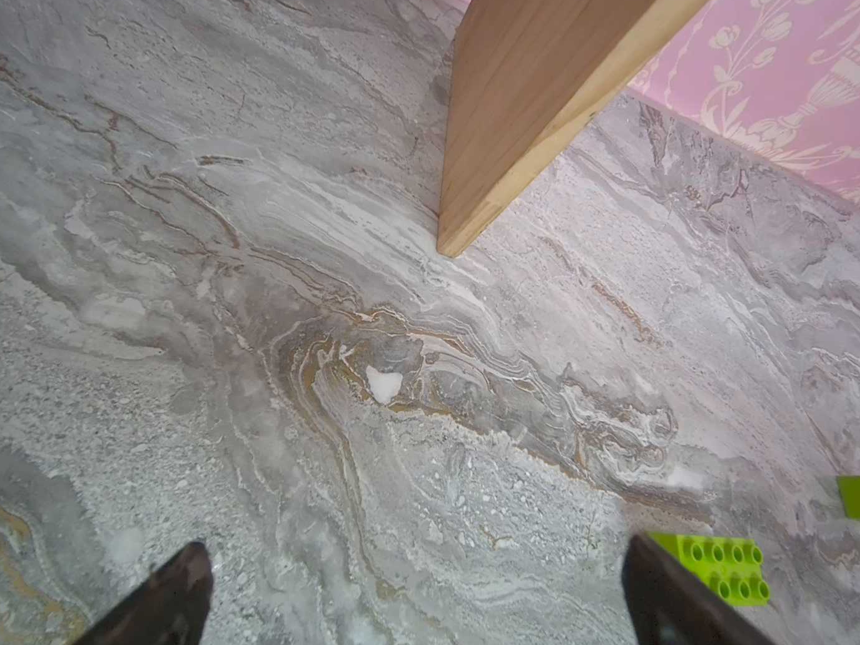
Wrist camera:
left or right from the fingertips to the lego @ (722, 558): Right
fingertip advance needed to reach the lego @ (722, 558): 9 cm
